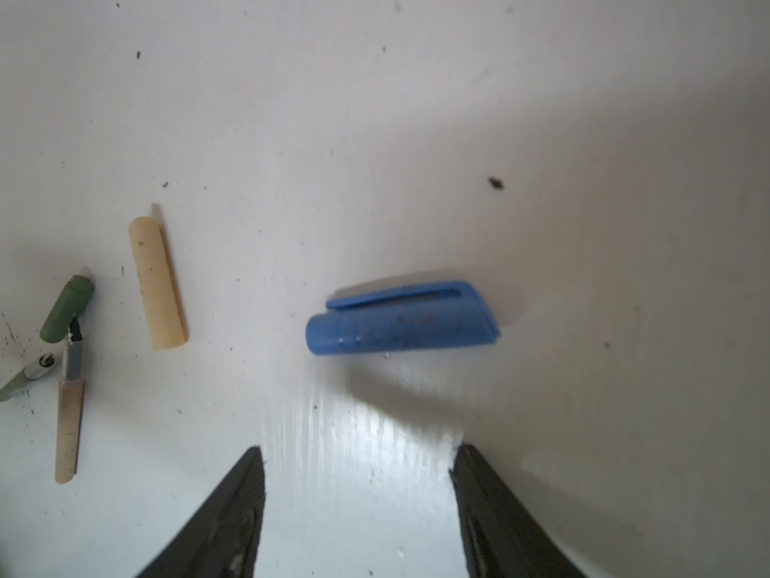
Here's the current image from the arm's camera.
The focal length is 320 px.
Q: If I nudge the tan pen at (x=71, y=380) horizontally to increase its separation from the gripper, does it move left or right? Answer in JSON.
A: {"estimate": "left"}
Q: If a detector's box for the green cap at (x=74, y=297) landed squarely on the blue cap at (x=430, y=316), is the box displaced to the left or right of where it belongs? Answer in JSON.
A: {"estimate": "right"}
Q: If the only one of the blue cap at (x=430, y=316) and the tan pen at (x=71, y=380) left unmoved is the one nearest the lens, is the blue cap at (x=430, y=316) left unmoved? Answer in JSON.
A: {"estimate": "yes"}
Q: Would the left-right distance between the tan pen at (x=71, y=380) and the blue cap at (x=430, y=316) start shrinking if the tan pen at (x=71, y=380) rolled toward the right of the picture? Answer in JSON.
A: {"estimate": "yes"}
